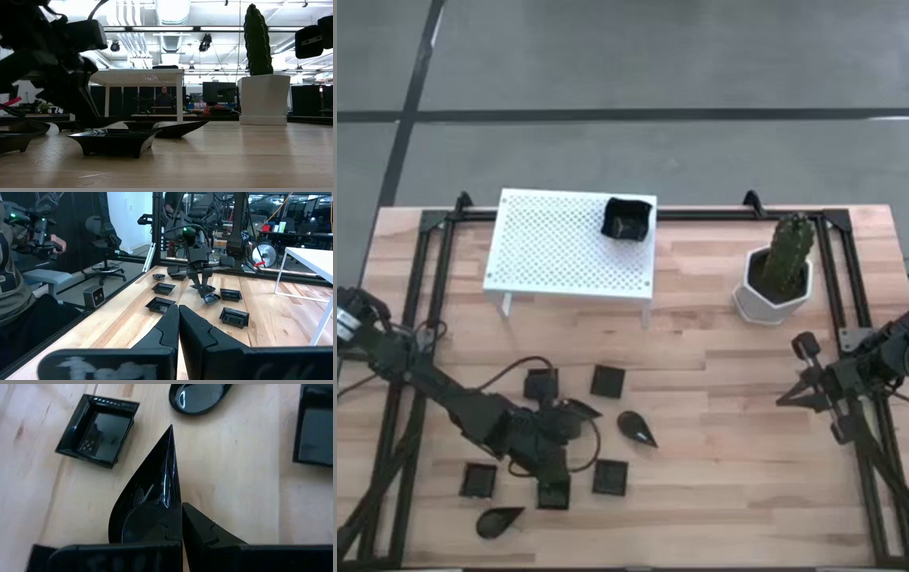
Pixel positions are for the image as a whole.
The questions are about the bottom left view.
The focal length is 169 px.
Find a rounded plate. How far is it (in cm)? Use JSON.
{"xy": [199, 395], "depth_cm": 14.9}
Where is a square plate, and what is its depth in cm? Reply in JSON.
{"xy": [98, 430], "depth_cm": 15.9}
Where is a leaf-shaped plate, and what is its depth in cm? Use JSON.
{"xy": [151, 496], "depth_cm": 11.6}
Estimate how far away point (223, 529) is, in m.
0.069
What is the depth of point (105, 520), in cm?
14.2
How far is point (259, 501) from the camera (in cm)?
12.1
